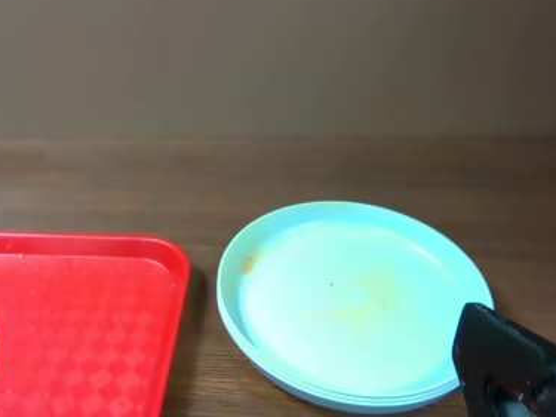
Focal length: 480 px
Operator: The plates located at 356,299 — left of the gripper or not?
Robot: No.
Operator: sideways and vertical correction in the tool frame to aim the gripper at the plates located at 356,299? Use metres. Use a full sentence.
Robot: To center the plates located at 356,299 on the tool axis, the gripper moves 0.094 m right and 0.170 m down.
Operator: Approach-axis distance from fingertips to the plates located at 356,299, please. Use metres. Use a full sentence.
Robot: The gripper's remaining advance to be level with the plates located at 356,299 is 0.197 m.
